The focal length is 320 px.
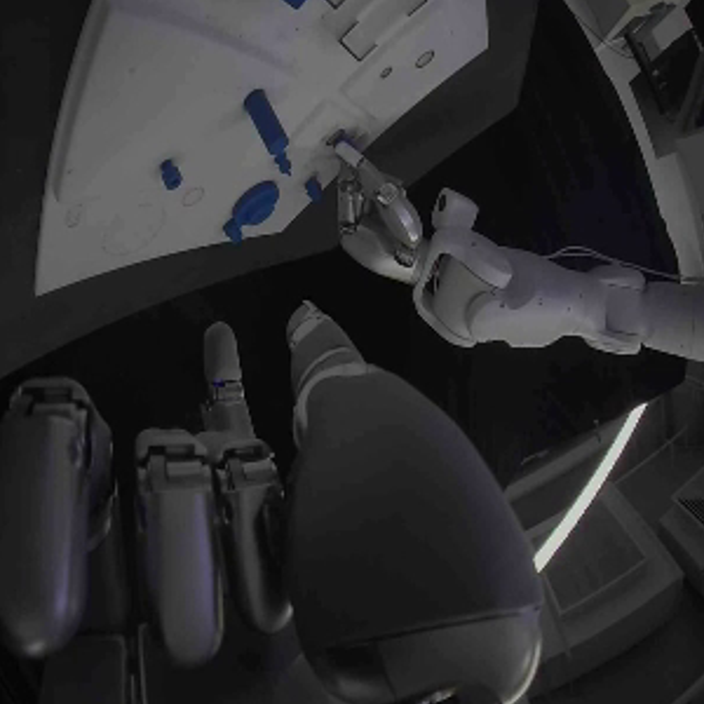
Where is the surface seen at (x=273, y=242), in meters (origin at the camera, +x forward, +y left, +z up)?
(0.517, 0.128, 0.149)

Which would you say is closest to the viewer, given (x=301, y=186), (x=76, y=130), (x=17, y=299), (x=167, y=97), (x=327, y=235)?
(x=76, y=130)

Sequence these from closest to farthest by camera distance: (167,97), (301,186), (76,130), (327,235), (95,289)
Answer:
(76,130) < (167,97) < (95,289) < (301,186) < (327,235)

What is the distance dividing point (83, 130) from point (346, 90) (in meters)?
0.200

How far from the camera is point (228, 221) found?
0.330 meters

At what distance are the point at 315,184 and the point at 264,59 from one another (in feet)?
0.734

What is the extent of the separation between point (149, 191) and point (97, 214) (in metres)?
0.039

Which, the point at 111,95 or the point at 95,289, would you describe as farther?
the point at 95,289

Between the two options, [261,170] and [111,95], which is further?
[261,170]

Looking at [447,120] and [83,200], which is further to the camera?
[447,120]

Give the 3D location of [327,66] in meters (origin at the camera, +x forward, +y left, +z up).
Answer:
(0.201, 0.011, 0.167)

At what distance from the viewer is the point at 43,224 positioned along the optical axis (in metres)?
0.131

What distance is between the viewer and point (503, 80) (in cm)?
40.3

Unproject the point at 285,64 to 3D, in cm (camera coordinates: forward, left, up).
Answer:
(16.9, 3.5, 14.6)

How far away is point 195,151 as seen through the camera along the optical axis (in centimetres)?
18.4

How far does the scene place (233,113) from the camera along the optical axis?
17.6 cm

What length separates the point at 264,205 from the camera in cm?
32.3

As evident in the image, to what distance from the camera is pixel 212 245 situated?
36.6 cm

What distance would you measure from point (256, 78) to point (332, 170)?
0.239 metres

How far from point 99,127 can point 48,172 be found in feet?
0.169

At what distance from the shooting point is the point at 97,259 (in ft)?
0.669

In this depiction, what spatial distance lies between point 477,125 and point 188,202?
555mm

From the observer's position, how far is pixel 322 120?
257 millimetres
